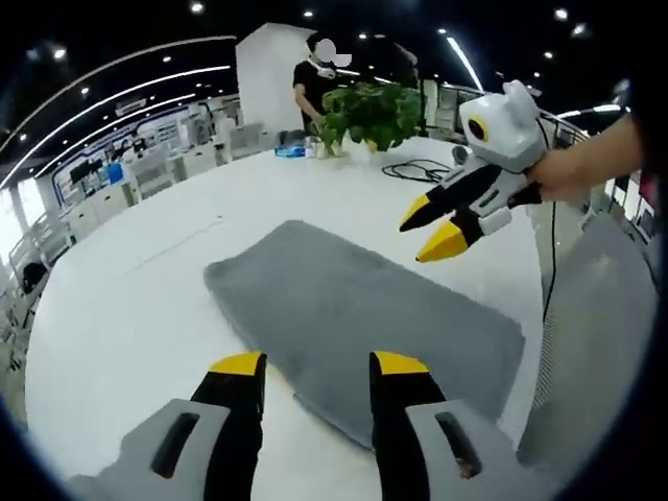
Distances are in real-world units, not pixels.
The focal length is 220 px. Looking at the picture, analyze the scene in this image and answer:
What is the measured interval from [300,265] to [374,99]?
1.882 feet

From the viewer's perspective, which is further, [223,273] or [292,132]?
[292,132]

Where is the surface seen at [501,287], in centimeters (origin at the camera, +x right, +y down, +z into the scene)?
(24.2, 4.7, 23.7)

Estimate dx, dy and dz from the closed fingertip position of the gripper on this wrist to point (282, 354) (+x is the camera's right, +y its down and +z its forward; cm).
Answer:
(-4.1, 4.5, 6.9)

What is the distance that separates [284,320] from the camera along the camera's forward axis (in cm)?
22.5

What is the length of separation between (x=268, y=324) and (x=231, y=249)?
171mm

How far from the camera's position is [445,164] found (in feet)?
2.493

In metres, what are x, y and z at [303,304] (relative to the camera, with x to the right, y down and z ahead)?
(-0.028, 0.056, 0.244)

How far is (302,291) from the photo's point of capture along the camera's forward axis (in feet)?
0.853

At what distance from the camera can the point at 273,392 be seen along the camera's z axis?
0.161m

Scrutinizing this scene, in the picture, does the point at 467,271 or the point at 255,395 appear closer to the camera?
the point at 255,395

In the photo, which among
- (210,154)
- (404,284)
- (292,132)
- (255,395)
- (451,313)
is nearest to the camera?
(255,395)

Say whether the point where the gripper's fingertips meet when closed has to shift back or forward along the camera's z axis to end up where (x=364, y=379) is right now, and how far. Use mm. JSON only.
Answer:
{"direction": "forward", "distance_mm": 45}

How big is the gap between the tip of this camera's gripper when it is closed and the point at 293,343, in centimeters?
9.3

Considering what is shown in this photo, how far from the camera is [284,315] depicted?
0.761 ft

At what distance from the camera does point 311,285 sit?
0.879 ft

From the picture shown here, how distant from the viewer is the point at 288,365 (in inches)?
7.21

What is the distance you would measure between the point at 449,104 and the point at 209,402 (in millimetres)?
7130

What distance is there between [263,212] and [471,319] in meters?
0.411

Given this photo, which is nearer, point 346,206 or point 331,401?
point 331,401

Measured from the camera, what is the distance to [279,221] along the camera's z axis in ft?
1.321

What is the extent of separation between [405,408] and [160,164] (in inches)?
113.05

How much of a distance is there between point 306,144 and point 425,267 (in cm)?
72.8

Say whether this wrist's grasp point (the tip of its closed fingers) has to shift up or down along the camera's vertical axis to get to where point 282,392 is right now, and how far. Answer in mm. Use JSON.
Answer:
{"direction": "down", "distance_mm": 69}

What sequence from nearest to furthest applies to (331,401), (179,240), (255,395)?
(255,395) < (331,401) < (179,240)

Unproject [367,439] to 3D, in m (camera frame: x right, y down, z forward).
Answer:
(0.031, 0.143, 0.124)

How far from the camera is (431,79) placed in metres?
4.199
